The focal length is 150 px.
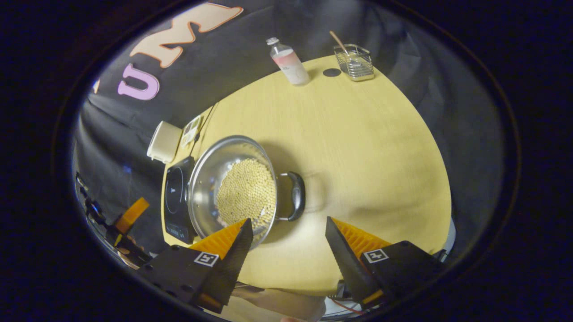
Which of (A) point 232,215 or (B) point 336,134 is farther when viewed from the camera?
(A) point 232,215

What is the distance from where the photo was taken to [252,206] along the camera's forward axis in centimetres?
29.8

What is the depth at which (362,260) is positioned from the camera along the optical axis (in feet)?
0.205

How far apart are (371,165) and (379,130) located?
8.3 centimetres

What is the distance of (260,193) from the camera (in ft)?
0.968

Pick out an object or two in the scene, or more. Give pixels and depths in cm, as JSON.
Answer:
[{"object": "cooktop", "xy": [174, 197], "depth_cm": 41.1}, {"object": "pot", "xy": [210, 179], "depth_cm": 34.7}, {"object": "bottle", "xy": [288, 62], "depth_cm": 27.8}]

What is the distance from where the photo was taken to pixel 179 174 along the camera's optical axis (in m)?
0.429

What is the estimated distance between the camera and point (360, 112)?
0.262 metres

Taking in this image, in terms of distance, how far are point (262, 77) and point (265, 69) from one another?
4.7 centimetres

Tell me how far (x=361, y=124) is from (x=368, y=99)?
0.284ft

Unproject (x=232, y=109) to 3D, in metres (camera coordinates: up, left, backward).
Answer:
(0.238, 0.208, -0.487)

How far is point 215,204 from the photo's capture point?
344 mm

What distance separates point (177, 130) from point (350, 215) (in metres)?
0.938

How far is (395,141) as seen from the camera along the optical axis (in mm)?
212

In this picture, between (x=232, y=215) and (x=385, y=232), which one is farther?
(x=232, y=215)

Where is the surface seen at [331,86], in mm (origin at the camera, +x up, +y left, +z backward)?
(236, -118, -320)

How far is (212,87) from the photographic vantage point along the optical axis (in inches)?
18.59

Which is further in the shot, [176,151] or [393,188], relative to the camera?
[176,151]
